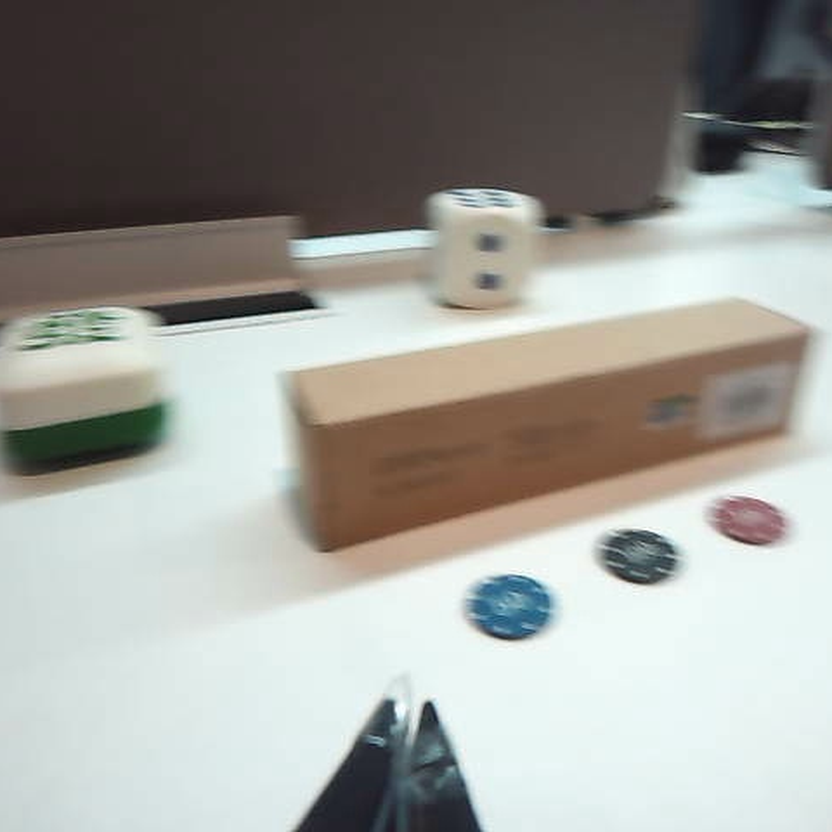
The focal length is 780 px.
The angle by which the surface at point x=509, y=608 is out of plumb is 90 degrees.
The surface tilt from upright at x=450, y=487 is 2 degrees.
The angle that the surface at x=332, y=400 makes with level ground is 0 degrees.
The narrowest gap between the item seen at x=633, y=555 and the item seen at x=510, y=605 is 1.4 inches.
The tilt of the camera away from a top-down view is 61 degrees.
